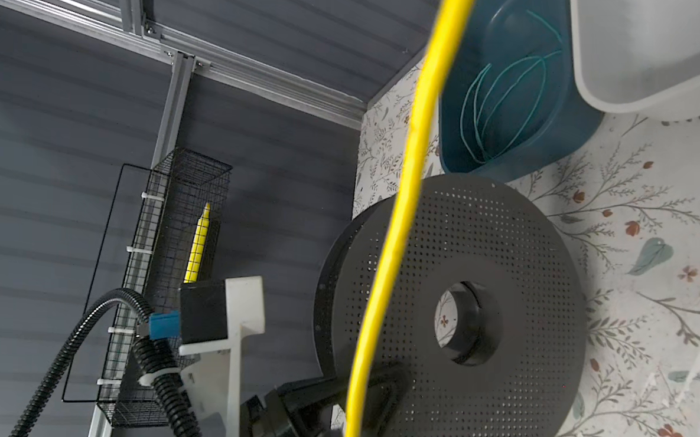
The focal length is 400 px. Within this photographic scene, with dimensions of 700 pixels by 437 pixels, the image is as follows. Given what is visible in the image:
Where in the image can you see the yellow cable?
(417, 128)

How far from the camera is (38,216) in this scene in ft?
2.093

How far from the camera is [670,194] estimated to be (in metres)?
0.289

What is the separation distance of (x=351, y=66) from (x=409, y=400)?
2.199 feet

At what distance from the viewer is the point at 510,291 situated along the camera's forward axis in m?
0.280

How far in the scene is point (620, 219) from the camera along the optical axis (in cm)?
31.8

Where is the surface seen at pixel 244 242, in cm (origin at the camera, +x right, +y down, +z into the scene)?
(-20.5, 4.5, 76.8)

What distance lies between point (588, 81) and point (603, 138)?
6.9 centimetres

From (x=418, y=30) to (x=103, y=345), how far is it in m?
0.714

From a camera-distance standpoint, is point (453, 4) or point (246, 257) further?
point (246, 257)

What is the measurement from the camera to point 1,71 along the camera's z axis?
0.653m

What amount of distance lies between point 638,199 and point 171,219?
0.675m

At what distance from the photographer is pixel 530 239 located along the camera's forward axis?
287 mm

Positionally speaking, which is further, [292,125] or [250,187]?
[292,125]

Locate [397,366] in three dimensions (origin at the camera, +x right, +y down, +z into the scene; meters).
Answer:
(0.030, 0.090, 0.254)

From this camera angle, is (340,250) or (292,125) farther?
(292,125)

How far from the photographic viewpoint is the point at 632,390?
0.285m

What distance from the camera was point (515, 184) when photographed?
1.400 feet
